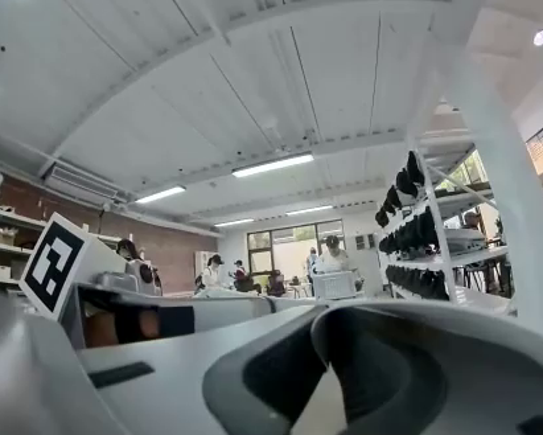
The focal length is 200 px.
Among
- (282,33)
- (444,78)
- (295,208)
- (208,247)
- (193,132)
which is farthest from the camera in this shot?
(208,247)

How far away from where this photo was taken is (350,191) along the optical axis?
4260mm

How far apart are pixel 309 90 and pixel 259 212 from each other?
11.026ft

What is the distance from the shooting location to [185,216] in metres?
5.52

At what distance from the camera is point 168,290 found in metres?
5.23

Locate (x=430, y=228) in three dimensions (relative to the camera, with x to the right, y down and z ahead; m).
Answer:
(0.982, 0.080, 0.994)

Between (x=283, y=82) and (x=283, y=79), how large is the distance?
0.03 meters

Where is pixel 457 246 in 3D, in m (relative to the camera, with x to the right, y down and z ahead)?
(1.545, 0.278, 1.209)

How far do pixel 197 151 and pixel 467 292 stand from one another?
154.80 inches

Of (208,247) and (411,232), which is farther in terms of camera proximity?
(208,247)

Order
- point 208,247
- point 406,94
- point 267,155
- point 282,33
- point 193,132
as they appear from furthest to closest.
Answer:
point 208,247, point 267,155, point 193,132, point 406,94, point 282,33

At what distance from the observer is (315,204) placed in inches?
179.74

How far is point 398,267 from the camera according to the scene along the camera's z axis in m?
2.06

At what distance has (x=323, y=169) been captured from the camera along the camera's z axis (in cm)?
367.0

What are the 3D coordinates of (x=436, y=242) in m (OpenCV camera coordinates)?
(1.019, 0.176, 0.970)

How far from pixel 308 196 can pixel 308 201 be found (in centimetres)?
12.6

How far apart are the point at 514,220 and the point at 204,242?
651.8cm

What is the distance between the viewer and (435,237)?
96.7cm

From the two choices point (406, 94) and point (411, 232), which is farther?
point (406, 94)

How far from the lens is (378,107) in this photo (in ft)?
6.75

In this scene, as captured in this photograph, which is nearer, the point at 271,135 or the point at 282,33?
the point at 282,33

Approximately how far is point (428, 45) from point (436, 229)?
1717 mm

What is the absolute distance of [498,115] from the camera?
0.63m
